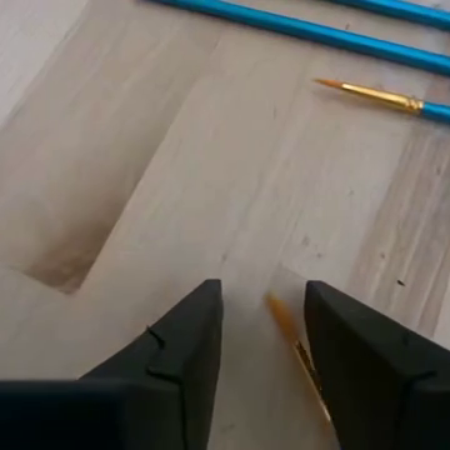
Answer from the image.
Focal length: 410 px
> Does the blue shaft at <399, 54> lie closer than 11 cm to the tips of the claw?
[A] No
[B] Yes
[B] Yes
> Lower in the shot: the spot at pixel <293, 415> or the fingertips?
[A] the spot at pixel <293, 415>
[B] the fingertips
[A] the spot at pixel <293, 415>
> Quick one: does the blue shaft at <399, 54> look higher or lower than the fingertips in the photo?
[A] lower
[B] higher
[B] higher
